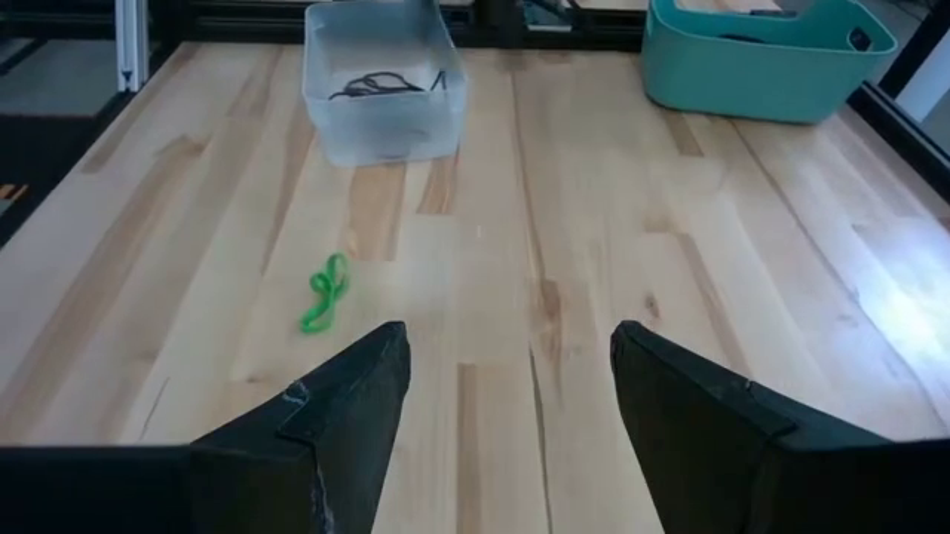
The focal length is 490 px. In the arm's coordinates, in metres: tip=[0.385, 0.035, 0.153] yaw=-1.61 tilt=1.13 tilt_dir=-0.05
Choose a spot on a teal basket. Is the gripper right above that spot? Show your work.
Teal basket: pixel (769, 67)
Spot straight below the gripper: below the picture
Offset right in the picture ≈ 0.250 m
Offset up in the picture ≈ 0.351 m
Picture right, in the arm's axes = (cos(yaw), sin(yaw)) = (cos(-1.61), sin(-1.61)) = (-0.039, -0.999)
Picture up, in the arm's axes = (-sin(yaw), cos(yaw)) = (0.999, -0.039)
Move = offset right × picture right + offset up × picture up = 0.250 × (-0.039, -0.999) + 0.351 × (0.999, -0.039) = (0.341, -0.263) m
New position = tip + move = (0.385, 0.035) + (0.341, -0.263) = (0.726, -0.228) m
Length of the move = √(0.341² + (-0.263)²) = 0.431 m
Lined up (within 0.02 m)? 0.431 ≥ 0.02, so no
